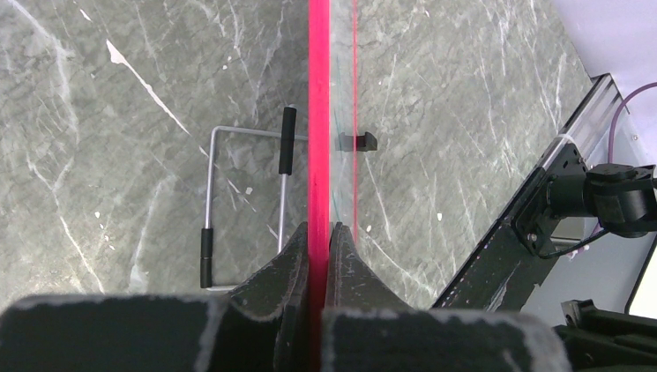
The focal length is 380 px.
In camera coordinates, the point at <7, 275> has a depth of 29.0 centimeters.
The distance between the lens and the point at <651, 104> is 66.0 centimeters.
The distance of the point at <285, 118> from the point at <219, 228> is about 12.7 centimeters.
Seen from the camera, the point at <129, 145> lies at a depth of 33.1 centimeters.
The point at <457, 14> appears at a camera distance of 51.4 centimeters.
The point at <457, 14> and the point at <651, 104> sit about 44.1 centimeters from each other.
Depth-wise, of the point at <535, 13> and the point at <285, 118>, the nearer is the point at <285, 118>.
